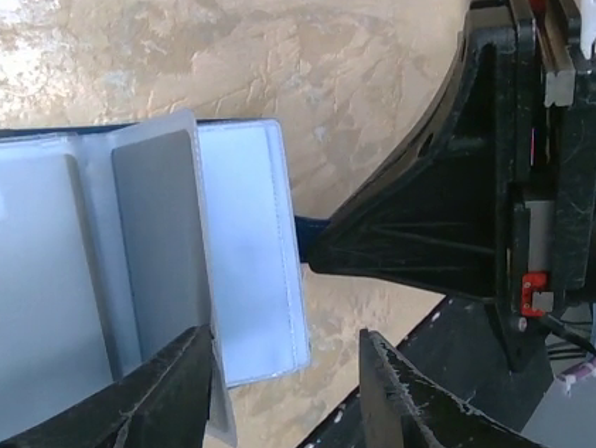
From the viewpoint, the surface at (452, 262) is farther than the surface at (136, 289) by approximately 3.0 centimetres.
Measured in 3D, the distance from the grey card at (156, 238) to the surface at (34, 109) is 6.4 centimetres.
Seen from the camera, the grey card at (156, 238) lies at a depth of 16.0 centimetres.
